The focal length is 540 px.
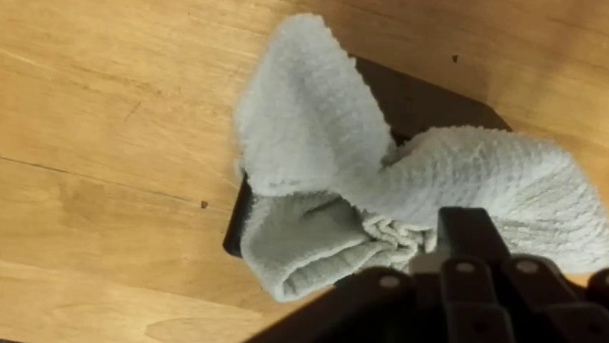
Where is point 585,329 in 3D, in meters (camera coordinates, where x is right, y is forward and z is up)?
(0.047, 0.087, -0.027)

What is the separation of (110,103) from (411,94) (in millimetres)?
190

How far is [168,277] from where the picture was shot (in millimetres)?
411

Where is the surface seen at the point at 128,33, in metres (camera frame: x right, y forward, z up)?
(-0.105, 0.343, 0.083)

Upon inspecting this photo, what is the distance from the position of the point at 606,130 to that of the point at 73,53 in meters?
0.35

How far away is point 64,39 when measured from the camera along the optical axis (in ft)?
1.14

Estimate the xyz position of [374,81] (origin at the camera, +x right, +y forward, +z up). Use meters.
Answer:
(0.041, 0.316, 0.053)

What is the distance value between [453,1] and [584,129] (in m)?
0.13

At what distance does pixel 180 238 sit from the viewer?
15.66 inches

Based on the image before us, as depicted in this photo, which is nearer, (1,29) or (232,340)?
(1,29)

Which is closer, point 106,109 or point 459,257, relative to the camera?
point 459,257

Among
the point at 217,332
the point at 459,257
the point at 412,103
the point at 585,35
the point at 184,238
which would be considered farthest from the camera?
the point at 217,332

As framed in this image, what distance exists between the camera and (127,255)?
40.5cm

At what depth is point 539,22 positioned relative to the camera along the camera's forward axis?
326mm

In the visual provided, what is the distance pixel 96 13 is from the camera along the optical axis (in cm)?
33.9

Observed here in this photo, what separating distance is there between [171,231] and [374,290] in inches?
11.99

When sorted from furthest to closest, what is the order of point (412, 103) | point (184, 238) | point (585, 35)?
point (184, 238)
point (585, 35)
point (412, 103)

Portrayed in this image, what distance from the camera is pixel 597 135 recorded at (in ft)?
1.16

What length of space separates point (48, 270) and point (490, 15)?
13.76 inches

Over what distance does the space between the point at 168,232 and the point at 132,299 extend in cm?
6.5

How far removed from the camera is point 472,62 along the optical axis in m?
0.34

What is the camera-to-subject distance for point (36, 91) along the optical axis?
1.180 feet
